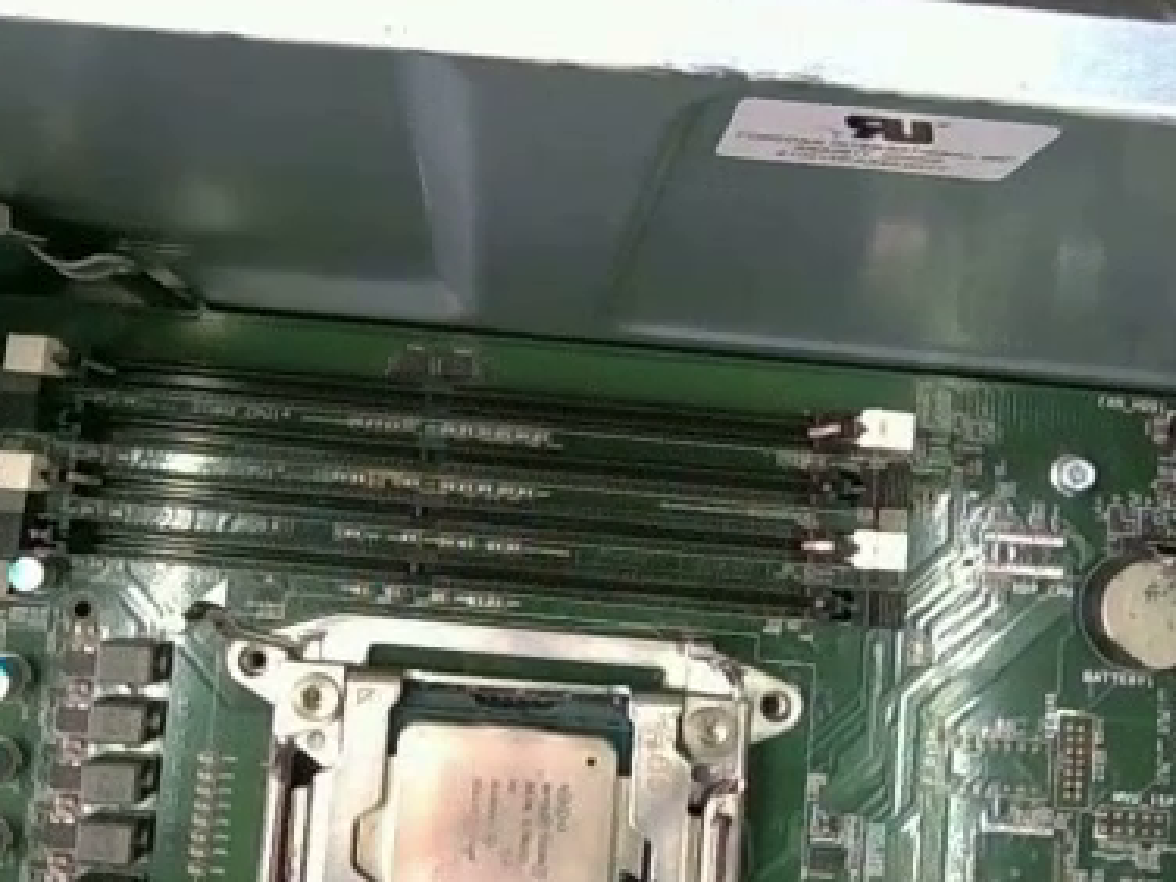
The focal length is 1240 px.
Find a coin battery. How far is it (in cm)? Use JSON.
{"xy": [1140, 611], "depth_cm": 21.9}
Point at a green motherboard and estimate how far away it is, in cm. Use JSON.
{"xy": [1008, 752], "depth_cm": 22.2}
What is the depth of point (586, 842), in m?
0.21
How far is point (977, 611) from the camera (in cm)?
22.4
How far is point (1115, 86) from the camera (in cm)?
8.1
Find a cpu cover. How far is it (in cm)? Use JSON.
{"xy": [295, 811], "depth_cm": 21.5}
